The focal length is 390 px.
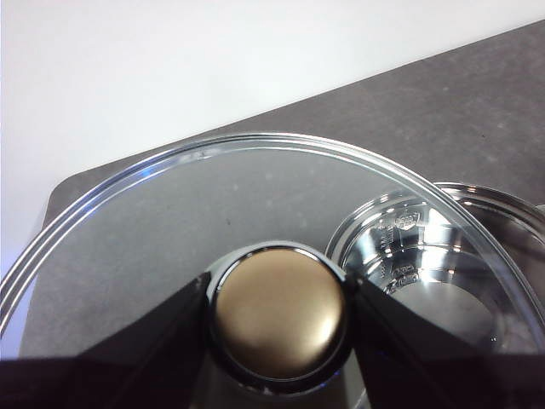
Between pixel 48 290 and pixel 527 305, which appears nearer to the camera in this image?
pixel 527 305

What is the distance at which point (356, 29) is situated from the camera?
78.4 cm

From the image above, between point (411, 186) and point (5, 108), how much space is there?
766mm

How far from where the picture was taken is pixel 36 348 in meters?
0.562

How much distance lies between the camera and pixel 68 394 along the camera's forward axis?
5.7 cm

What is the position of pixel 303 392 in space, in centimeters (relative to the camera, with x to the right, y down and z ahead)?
(0.6, 4.9, 10.2)

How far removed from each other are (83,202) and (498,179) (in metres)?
0.615

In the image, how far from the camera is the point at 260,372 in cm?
10.3

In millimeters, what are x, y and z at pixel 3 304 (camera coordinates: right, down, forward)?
(-112, 41, 158)

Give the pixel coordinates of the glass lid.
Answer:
[171, 214]

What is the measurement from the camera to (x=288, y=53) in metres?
0.781

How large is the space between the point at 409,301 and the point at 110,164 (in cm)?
70.0

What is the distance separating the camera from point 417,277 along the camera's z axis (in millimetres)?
411

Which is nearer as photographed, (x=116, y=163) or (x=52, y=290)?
(x=52, y=290)

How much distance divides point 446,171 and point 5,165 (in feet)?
2.730

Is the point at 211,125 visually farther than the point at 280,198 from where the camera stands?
Yes

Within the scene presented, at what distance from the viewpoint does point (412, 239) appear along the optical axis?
0.395 m

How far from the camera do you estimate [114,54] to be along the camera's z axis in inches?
27.06
